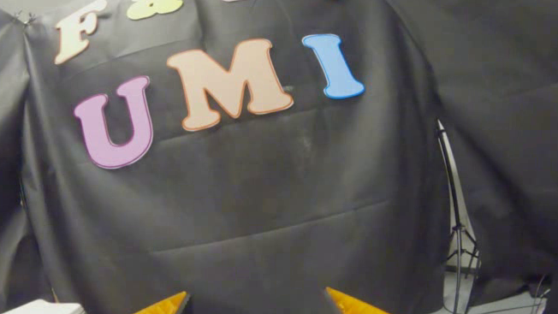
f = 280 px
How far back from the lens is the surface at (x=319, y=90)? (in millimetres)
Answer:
approx. 895mm
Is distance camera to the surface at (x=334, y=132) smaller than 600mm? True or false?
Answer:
false
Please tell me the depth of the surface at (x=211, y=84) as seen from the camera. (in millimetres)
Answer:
approx. 846mm
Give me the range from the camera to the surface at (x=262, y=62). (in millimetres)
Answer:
approx. 886mm
